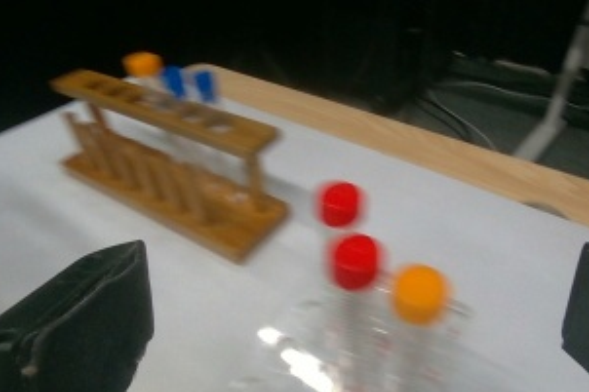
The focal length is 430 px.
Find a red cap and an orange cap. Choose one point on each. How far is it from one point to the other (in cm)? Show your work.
Red cap: pixel (355, 252), depth ≈ 15.6 cm
Orange cap: pixel (422, 291), depth ≈ 14.9 cm
Gap in the image plane ≈ 2.6 cm
Depth gap = 15.6 − 14.9 = 0.7 cm
Total distance = √(gap in the image plane² + depth gap²) = √(2.6² + 0.7²) = 2.7 cm
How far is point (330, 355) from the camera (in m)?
0.27
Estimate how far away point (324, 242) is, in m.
0.34
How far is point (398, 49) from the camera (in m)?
1.53
